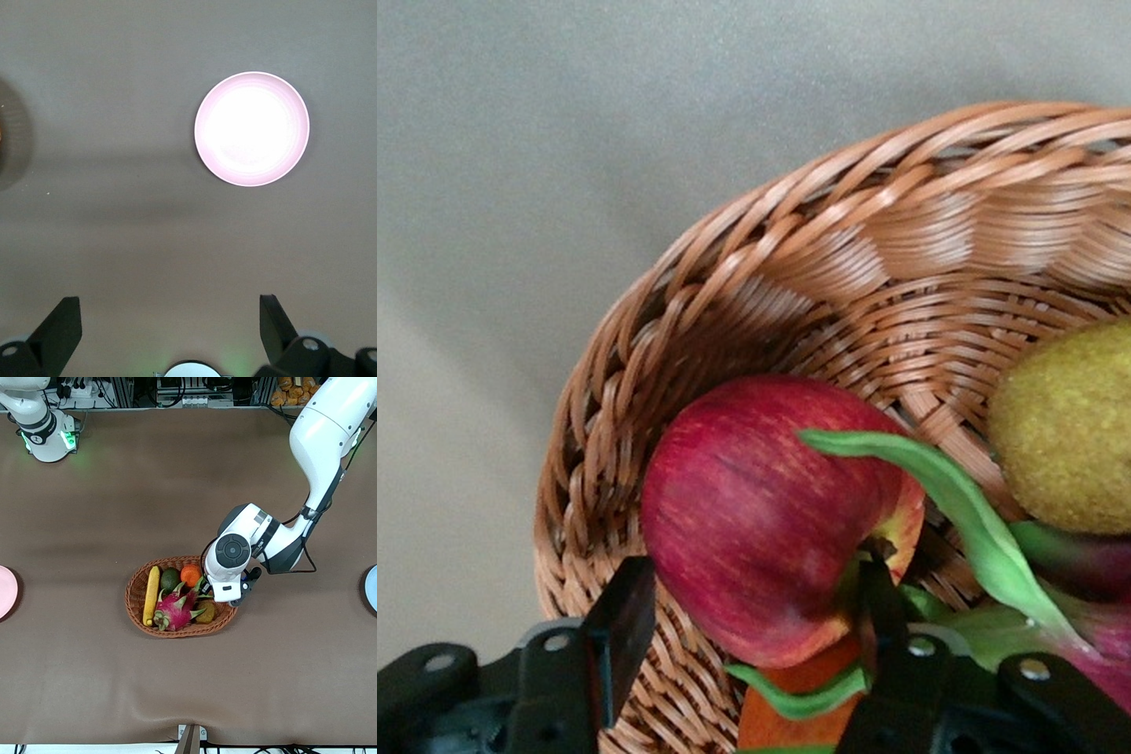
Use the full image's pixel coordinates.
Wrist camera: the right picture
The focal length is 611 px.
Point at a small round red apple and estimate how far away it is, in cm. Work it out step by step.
Pixel: (766, 528)
Opposite edges: (683, 609), (874, 407)
Span in pixels = √((874 - 683)² + (609 - 407)²) = 278 px
True span ≈ 6.4 cm
Depth = focal length · true span / span in pixels = 611 · 6.4 / 278 = 14.1 cm
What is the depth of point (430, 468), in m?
0.23
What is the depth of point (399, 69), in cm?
19.1
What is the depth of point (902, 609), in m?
0.13
